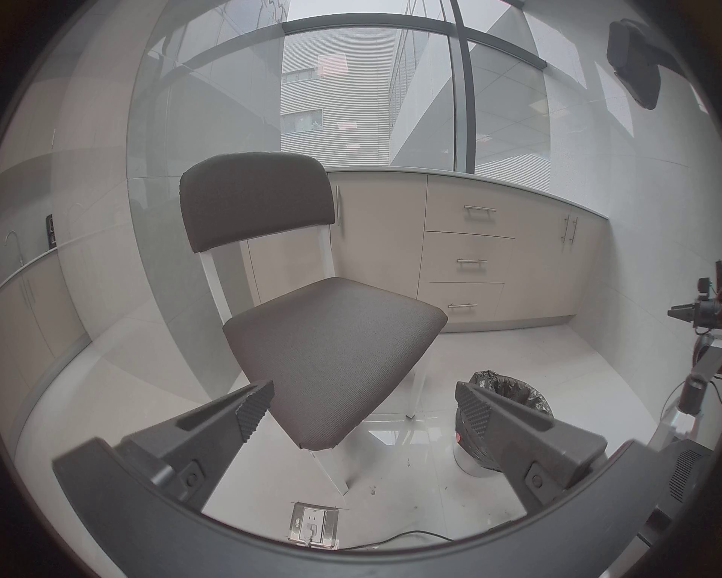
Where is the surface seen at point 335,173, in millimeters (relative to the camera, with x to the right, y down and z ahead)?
(-96, -434, 657)

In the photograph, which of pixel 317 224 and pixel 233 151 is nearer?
pixel 317 224

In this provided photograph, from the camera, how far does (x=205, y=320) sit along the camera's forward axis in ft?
1.884

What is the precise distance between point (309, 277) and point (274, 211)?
17.40 inches

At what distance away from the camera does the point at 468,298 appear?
0.868 metres

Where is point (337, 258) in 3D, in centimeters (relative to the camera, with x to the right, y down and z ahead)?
(-9.7, -13.0, 80.5)

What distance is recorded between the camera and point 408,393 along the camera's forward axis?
69.7 cm

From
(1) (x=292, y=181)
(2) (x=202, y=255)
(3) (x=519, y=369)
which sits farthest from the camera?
(3) (x=519, y=369)

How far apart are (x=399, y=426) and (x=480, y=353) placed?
0.578 m

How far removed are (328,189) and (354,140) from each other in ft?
2.738

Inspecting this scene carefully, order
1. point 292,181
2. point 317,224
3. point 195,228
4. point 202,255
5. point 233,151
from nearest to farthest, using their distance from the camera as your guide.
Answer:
point 195,228
point 202,255
point 292,181
point 317,224
point 233,151

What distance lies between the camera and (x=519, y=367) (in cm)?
74.4

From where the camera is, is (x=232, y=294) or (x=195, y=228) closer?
(x=195, y=228)

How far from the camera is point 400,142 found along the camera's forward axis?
3.387 ft

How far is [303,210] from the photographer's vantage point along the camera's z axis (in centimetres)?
47.8

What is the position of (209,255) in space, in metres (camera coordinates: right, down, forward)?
(-0.329, -0.075, 0.354)

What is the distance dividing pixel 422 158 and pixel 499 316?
1.059 m

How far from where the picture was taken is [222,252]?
666 mm

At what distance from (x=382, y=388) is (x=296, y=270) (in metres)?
0.699

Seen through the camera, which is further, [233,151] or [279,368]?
[233,151]

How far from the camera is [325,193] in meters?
0.514

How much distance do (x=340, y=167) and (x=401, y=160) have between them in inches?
25.85

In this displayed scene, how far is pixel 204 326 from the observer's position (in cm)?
56.5
